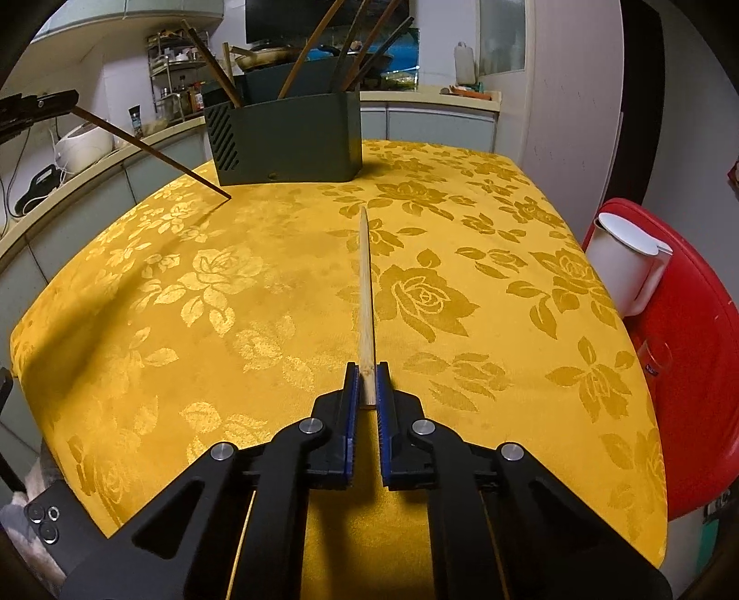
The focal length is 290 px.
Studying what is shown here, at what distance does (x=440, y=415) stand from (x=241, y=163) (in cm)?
38.2

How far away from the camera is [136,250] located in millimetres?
238

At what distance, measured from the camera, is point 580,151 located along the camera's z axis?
53.9cm

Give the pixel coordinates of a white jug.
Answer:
(628, 263)

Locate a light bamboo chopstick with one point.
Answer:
(366,286)

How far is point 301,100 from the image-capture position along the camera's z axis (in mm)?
257

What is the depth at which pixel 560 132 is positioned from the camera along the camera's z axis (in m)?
0.527

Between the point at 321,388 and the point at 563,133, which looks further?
the point at 563,133

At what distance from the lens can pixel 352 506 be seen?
0.087m

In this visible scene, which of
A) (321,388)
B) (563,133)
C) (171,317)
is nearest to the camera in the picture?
(321,388)

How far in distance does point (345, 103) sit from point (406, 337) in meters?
0.270

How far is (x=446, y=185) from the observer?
0.315 meters

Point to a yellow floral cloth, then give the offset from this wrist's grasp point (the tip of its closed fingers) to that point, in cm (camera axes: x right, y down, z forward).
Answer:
(462, 259), offset (6.9, -6.9, 7.2)

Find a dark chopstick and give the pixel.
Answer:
[153, 153]

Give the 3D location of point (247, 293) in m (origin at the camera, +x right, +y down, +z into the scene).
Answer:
(-0.080, -0.006, 0.178)

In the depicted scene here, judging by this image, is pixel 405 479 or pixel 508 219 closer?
pixel 405 479

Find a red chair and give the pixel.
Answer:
(693, 369)

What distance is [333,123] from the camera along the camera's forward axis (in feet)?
0.898

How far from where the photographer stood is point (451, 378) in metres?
0.130

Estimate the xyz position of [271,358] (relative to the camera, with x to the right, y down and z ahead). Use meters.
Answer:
(-0.050, 0.029, 0.140)

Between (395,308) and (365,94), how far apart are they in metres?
0.952

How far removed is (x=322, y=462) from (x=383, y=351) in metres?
0.079
